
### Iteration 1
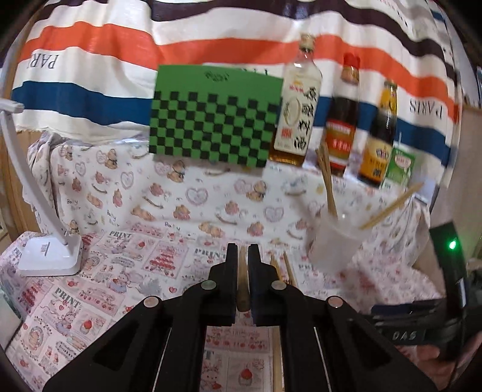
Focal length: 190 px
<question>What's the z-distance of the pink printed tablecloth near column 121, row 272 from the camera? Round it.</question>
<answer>Somewhere near 8 inches.</answer>
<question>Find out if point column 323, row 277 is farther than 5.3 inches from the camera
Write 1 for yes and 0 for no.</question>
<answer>1</answer>
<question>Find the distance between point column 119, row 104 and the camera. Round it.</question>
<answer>About 10 inches.</answer>

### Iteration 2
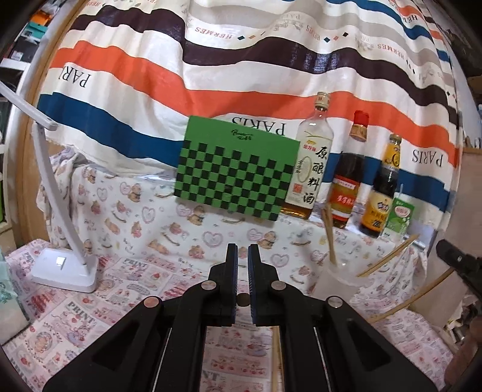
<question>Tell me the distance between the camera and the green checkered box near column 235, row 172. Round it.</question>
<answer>Somewhere near 11 inches.</answer>
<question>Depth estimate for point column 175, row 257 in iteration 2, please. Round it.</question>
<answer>Point column 175, row 257 in iteration 2 sits about 13 inches away.</answer>
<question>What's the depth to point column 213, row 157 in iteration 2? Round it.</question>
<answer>Maybe 11 inches.</answer>

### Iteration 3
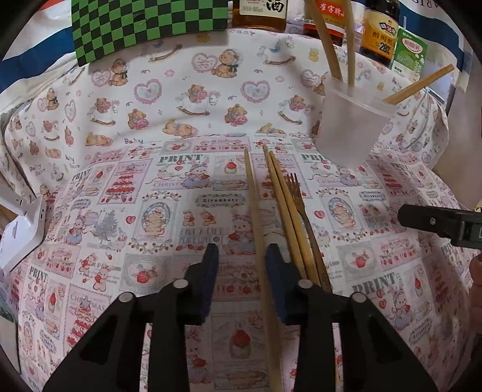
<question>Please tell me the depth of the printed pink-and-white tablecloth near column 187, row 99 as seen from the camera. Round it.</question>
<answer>About 8 inches.</answer>
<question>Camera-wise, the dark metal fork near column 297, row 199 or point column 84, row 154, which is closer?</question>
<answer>It's the dark metal fork near column 297, row 199.</answer>
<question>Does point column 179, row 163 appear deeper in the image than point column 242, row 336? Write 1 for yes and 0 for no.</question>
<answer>1</answer>
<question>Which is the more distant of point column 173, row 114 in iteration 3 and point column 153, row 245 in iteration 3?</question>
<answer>Point column 173, row 114 in iteration 3, it's more distant.</answer>
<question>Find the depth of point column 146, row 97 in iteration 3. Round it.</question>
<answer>Point column 146, row 97 in iteration 3 sits about 7 inches away.</answer>

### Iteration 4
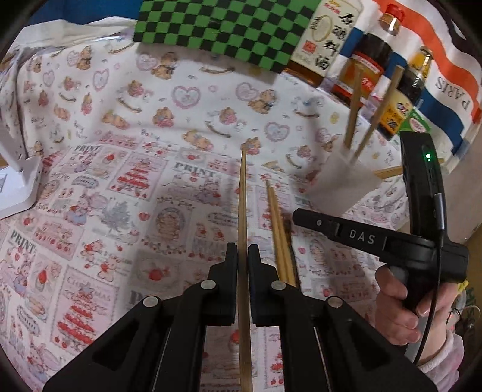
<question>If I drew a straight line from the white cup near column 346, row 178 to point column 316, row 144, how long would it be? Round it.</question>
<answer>About 3 inches apart.</answer>
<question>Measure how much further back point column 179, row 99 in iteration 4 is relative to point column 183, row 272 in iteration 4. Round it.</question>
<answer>It's 2 inches farther away.</answer>
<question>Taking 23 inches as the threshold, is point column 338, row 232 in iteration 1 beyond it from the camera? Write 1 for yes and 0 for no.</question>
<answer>0</answer>
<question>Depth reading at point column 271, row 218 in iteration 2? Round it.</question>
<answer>Maybe 11 inches.</answer>
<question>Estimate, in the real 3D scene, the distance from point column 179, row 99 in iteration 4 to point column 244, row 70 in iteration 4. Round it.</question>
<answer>Just about 3 inches.</answer>
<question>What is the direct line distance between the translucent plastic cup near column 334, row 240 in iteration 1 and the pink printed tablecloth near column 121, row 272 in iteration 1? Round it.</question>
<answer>They're about 12 inches apart.</answer>
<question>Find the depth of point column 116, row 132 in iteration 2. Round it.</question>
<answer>It's roughly 11 inches from the lens.</answer>
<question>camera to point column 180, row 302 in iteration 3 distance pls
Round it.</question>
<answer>Roughly 3 inches from the viewpoint.</answer>
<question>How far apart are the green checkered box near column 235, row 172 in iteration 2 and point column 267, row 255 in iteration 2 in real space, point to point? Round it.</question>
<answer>Around 7 inches.</answer>
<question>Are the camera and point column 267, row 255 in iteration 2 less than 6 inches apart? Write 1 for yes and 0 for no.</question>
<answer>0</answer>
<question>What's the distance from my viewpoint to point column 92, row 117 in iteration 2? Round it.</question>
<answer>10 inches from the camera.</answer>
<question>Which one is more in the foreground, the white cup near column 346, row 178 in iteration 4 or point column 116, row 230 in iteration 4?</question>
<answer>It's point column 116, row 230 in iteration 4.</answer>
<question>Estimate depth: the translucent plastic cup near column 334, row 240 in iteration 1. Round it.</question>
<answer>10 inches.</answer>
